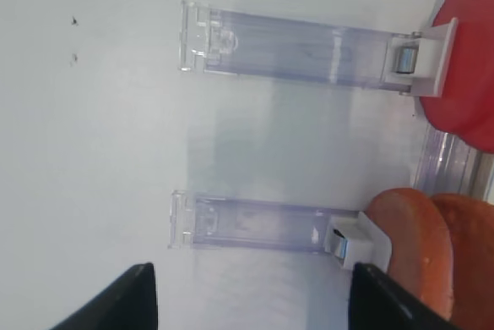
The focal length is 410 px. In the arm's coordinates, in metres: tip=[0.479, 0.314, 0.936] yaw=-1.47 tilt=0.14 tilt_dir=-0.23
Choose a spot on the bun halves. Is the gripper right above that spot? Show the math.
Bun halves: pixel (449, 258)
Spot straight below the gripper: (239, 168)
Error right in the image: about 0.097 m
Error up in the image: about -0.026 m
Image right, in the arm's axes = (cos(yaw), sin(yaw)) = (cos(-1.47), sin(-1.47)) = (0.101, -0.995)
Image up, in the arm's axes = (-sin(yaw), cos(yaw)) = (0.995, 0.101)
Move = error right * image right + error up * image up = 0.097 * (0.101, -0.995) + (-0.026) * (0.995, 0.101) = (-0.016, -0.099) m
Goal = tip + move = (0.479, 0.314) + (-0.016, -0.099) = (0.463, 0.215) m
Distance to move = sqrt((-0.016)^2 + (-0.099)^2) = 0.100 m
Lined up (within 0.02 m)? 0.100 >= 0.02, so no
